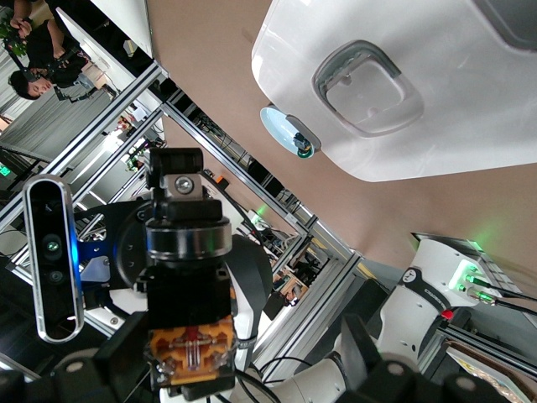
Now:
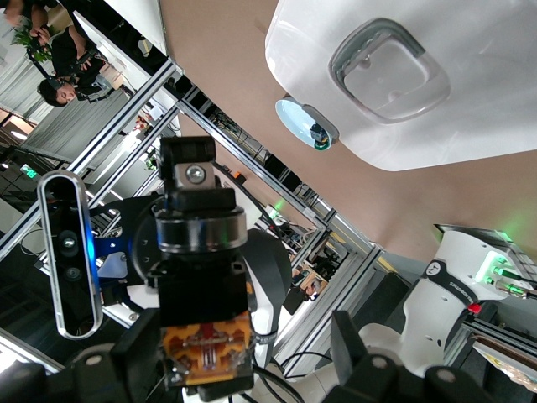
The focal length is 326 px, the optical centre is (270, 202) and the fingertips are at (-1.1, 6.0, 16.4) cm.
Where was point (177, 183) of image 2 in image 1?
[166, 193]
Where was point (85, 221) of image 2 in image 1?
[69, 225]
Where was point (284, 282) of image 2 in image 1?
[265, 288]
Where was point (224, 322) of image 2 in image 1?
[208, 325]
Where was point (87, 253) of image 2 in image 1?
[71, 257]
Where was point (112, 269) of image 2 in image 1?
[95, 273]
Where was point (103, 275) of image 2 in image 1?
[86, 279]
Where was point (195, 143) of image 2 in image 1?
[183, 154]
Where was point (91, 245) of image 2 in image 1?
[75, 249]
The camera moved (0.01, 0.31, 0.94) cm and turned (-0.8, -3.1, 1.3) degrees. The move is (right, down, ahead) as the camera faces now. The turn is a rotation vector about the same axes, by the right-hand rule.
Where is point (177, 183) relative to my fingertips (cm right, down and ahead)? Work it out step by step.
In image 1: (166, 193)
Lens distortion: small
With the camera's turn undone = (166, 193) rotated by (0.8, 3.1, -1.3) degrees = (185, 191)
Disparity in x = 185 - 177 = 8 px, too small to triangulate
Depth ≈ 14.7 cm
Right of the camera = (x - centre x) * depth / focal length = (177 - 270) * 14.7 / 326 = -4.2 cm
Down from the camera = (y - centre y) * depth / focal length = (183 - 202) * 14.7 / 326 = -0.9 cm
From the fingertips = (right, down, depth) - fingertips = (-4.2, -0.9, 14.7) - (-1.1, 6.0, 16.4) = (-3.1, -6.9, -1.7) cm
Between the fingers? no
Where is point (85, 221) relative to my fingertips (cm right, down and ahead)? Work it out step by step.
In image 1: (69, 225)
Lens distortion: small
With the camera's turn undone = (69, 225) rotated by (0.8, 3.1, -1.3) degrees = (93, 224)
Disparity in x = 93 - 85 = 8 px, too small to triangulate
Depth ≈ 22.7 cm
Right of the camera ≈ -13.1 cm
Down from the camera ≈ 1.3 cm
From the fingertips = (right, down, depth) - fingertips = (-13.1, 1.3, 22.7) - (-1.1, 6.0, 16.4) = (-12.0, -4.7, 6.3) cm
Between the fingers? no
